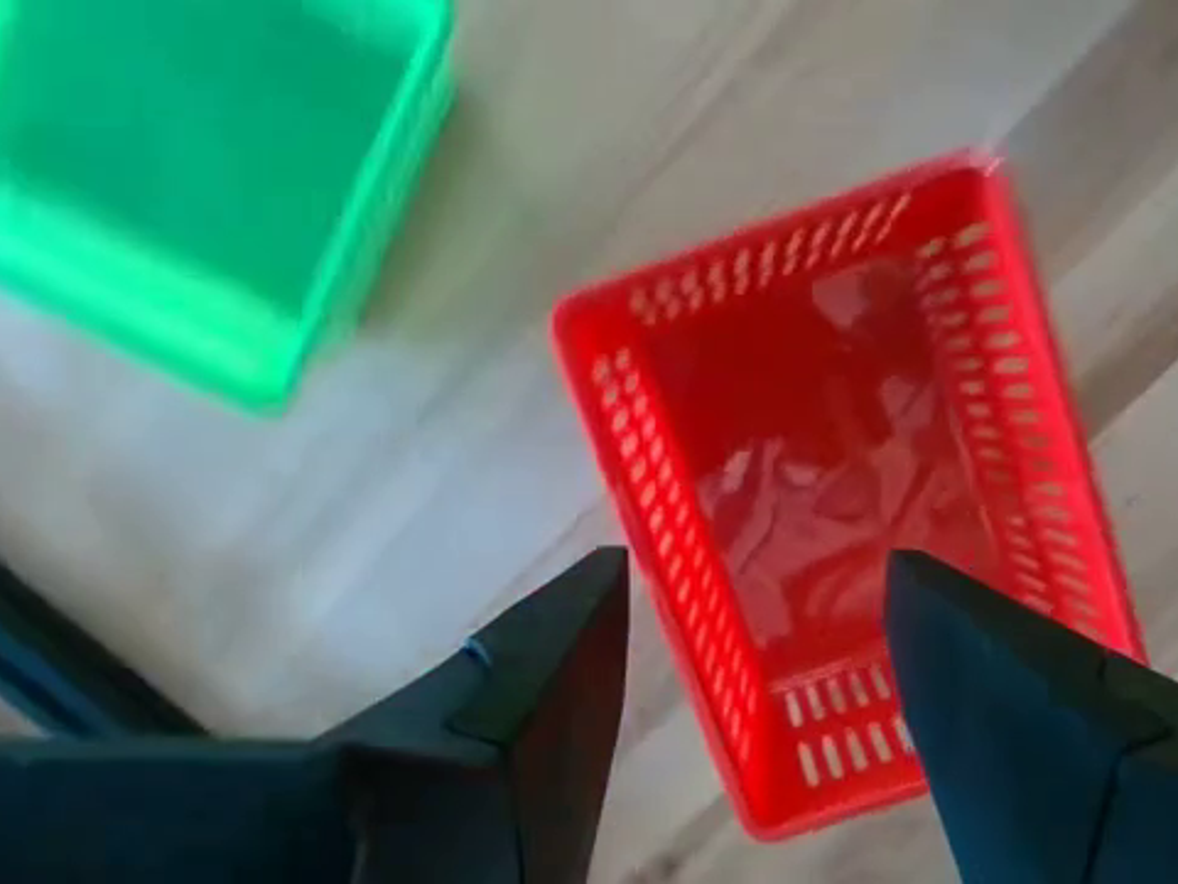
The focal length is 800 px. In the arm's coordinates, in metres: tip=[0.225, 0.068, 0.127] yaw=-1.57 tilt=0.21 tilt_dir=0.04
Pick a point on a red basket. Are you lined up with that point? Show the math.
Red basket: at (818, 379)
Spot straight below the gripper: (738, 449)
Gap right in the picture: about 0.025 m
Gap up in the picture: about 0.022 m
Picture right, in the arm's axes = (cos(yaw), sin(yaw)) = (cos(-1.57), sin(-1.57)) = (0.001, -1.000)
Picture up, in the arm's axes = (-sin(yaw), cos(yaw)) = (1.000, 0.001)
Move = gap right * picture right + gap up * picture up = 0.025 * (0.001, -1.000) + 0.022 * (1.000, 0.001) = (0.022, -0.025) m
New position = tip + move = (0.225, 0.068) + (0.022, -0.025) = (0.247, 0.043) m
Length of the move = sqrt(0.022^2 + (-0.025)^2) = 0.033 m
Lined up (within 0.02 m)? 0.033 >= 0.02, so no
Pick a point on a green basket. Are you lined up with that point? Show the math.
Green basket: at (168, 146)
Spot straight below the gripper: (738, 449)
Gap right in the picture: about -0.173 m
Gap up in the picture: about 0.093 m
Picture right, in the arm's axes = (cos(yaw), sin(yaw)) = (cos(-1.57), sin(-1.57)) = (0.001, -1.000)
Picture up, in the arm's axes = (-sin(yaw), cos(yaw)) = (1.000, 0.001)
Move = gap right * picture right + gap up * picture up = -0.173 * (0.001, -1.000) + 0.093 * (1.000, 0.001) = (0.093, 0.173) m
New position = tip + move = (0.225, 0.068) + (0.093, 0.173) = (0.318, 0.241) m
Length of the move = sqrt(0.093^2 + 0.173^2) = 0.196 m
Lined up (within 0.02 m)? 0.196 >= 0.02, so no
